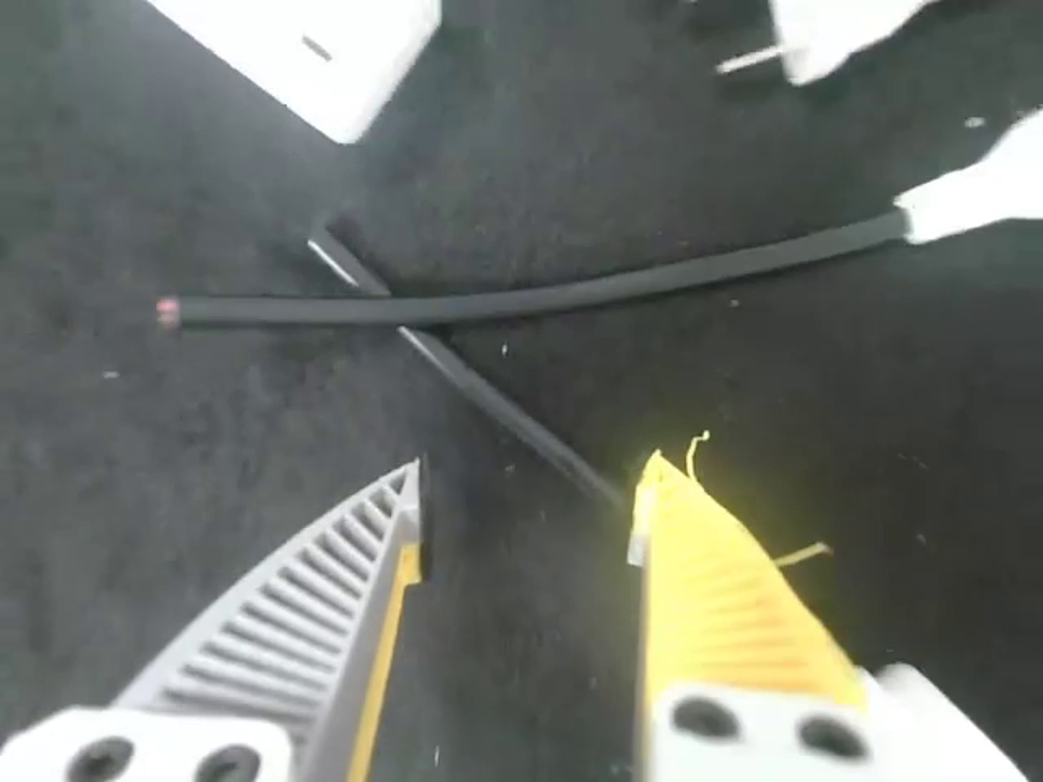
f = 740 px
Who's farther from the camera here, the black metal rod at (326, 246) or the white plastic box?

black metal rod

